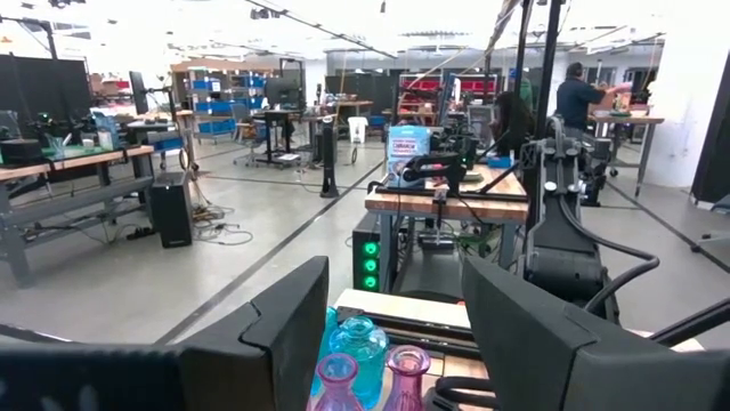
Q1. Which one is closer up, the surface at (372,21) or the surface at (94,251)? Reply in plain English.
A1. The surface at (94,251) is the nearer one.

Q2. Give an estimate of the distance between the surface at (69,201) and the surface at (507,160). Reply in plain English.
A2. Straight line: 3.23 metres.

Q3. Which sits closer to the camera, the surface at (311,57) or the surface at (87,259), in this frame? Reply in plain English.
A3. The surface at (87,259) is closest.

